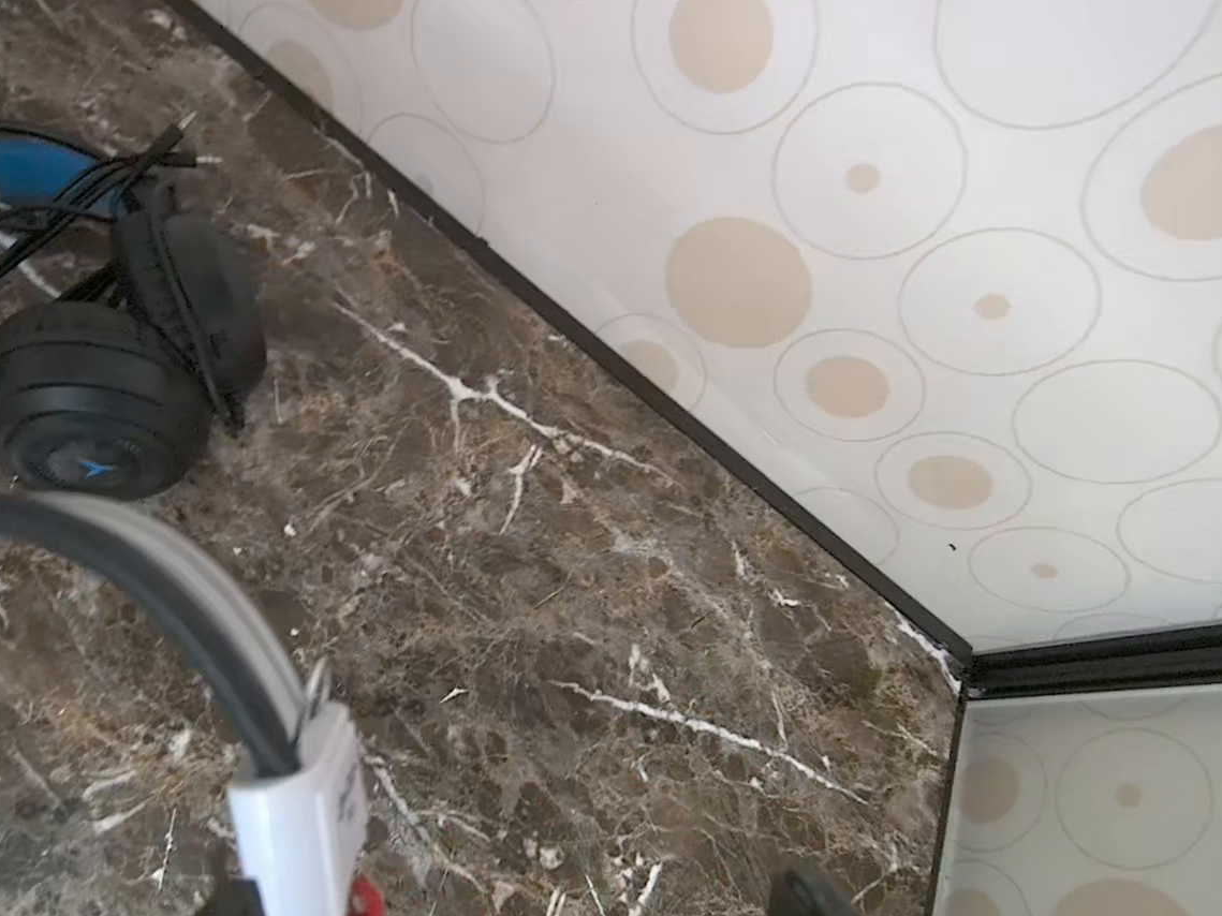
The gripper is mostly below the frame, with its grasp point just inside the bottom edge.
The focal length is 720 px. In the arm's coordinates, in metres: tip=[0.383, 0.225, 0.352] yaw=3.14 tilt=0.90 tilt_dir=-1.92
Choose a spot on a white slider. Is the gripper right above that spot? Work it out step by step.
White slider: at (303, 841)
Going straight down, the gripper lands at: (263, 820)
Error right in the image ≈ -0.022 m, after correcting for the viewing angle (in raw pixels, the point is right of the landing spot)
Error up in the image ≈ 0.007 m, after correcting for the viewing angle (in raw pixels, the point is below the landing spot)
Image right, in the arm's axes = (cos(yaw), sin(yaw)) = (cos(3.14), sin(3.14)) = (-1.000, 0.002)
Image up, in the arm's axes = (-sin(yaw), cos(yaw)) = (-0.002, -1.000)
Move = error right * image right + error up * image up = -0.022 * (-1.000, 0.002) + 0.007 * (-0.002, -1.000) = (0.022, -0.007) m
New position = tip + move = (0.383, 0.225) + (0.022, -0.007) = (0.405, 0.218) m
Length of the move = sqrt(0.022^2 + (-0.007)^2) = 0.023 m
Lined up (within 0.02 m)? 0.023 >= 0.02, so no
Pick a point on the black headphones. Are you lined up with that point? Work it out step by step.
Black headphones: at (102, 385)
Going straight down, the gripper lands at: (263, 820)
Error right in the image ≈ -0.096 m
Error up in the image ≈ 0.172 m
Image right, in the arm's axes = (cos(yaw), sin(yaw)) = (cos(3.14), sin(3.14)) = (-1.000, 0.002)
Image up, in the arm's axes = (-sin(yaw), cos(yaw)) = (-0.002, -1.000)
Move = error right * image right + error up * image up = -0.096 * (-1.000, 0.002) + 0.172 * (-0.002, -1.000) = (0.096, -0.172) m
New position = tip + move = (0.383, 0.225) + (0.096, -0.172) = (0.479, 0.053) m
Length of the move = sqrt(0.096^2 + (-0.172)^2) = 0.197 m
Lined up (within 0.02 m)? 0.197 >= 0.02, so no
